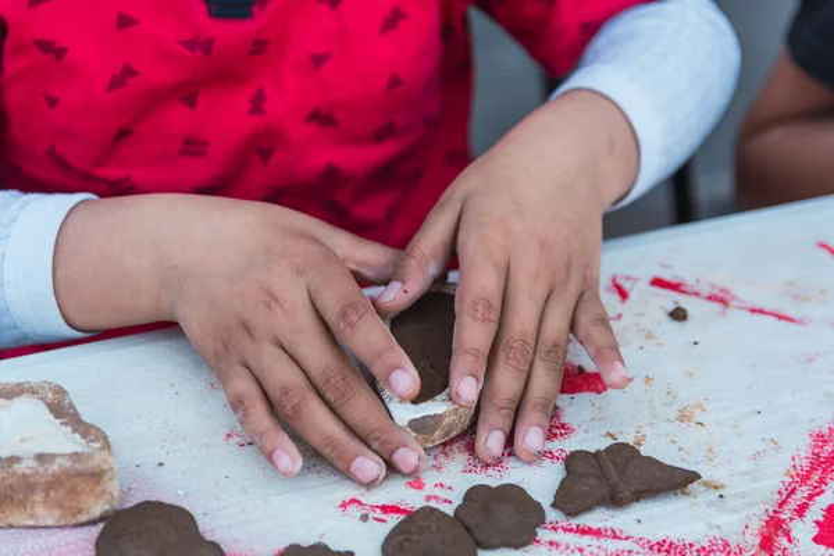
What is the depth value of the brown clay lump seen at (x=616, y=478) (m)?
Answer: About 0.473 m.
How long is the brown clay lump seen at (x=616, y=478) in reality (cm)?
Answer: About 4.9 cm.
